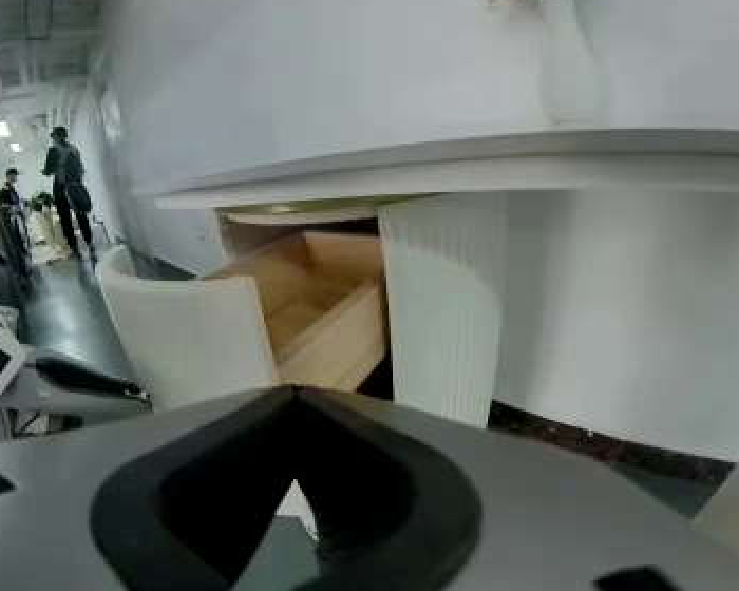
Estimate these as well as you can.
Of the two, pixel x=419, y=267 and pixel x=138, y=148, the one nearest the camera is pixel x=419, y=267.
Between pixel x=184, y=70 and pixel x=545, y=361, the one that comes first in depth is pixel x=545, y=361.
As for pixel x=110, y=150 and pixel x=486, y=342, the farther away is pixel x=110, y=150.
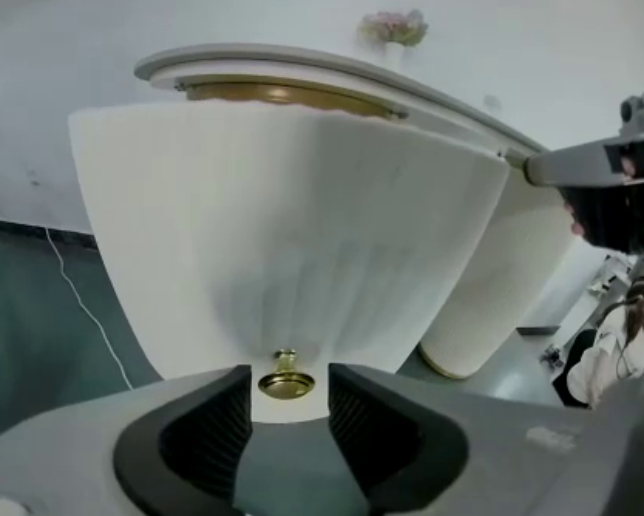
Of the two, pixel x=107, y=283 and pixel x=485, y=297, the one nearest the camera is pixel x=485, y=297.
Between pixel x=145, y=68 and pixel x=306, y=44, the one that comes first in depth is pixel x=145, y=68.
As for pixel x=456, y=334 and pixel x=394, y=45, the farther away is pixel x=456, y=334.
